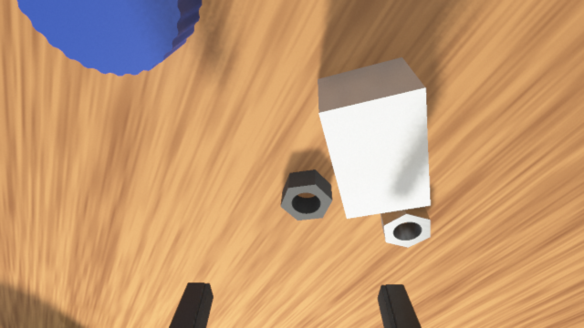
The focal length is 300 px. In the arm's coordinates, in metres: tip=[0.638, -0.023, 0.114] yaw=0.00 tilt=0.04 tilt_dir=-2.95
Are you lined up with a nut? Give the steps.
Nut: pixel (307, 204)
Spot straight below the gripper: (300, 189)
Offset right in the image ~ 0.004 m
Offset up in the image ~ -0.006 m
Image right, in the arm's axes = (cos(yaw), sin(yaw)) = (cos(0.00), sin(0.00)) = (1.000, 0.000)
Image up, in the arm's axes = (-sin(yaw), cos(yaw)) = (0.000, 1.000)
Move = offset right * image right + offset up * image up = 0.004 * (1.000, 0.000) + (-0.006) * (0.000, 1.000) = (0.004, -0.006) m
Target = tip + move = (0.638, -0.023) + (0.004, -0.006) = (0.642, -0.029) m
Distance to move = sqrt(0.004**2 + (-0.006)**2) = 0.007 m
Lined up (within 0.02 m)? 0.007 < 0.02, so yes
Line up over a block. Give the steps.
Block: pixel (377, 137)
Spot straight below the gripper: (300, 189)
Offset right in the image ~ 0.030 m
Offset up in the image ~ 0.058 m
Image right, in the arm's axes = (cos(yaw), sin(yaw)) = (cos(0.00), sin(0.00)) = (1.000, 0.000)
Image up, in the arm's axes = (-sin(yaw), cos(yaw)) = (0.000, 1.000)
Move = offset right * image right + offset up * image up = 0.030 * (1.000, 0.000) + 0.058 * (0.000, 1.000) = (0.030, 0.058) m
Target = tip + move = (0.638, -0.023) + (0.030, 0.058) = (0.668, 0.035) m
Distance to move = sqrt(0.030**2 + 0.058**2) = 0.065 m
Lined up already (within 0.02 m)? 0.065 >= 0.02, so no
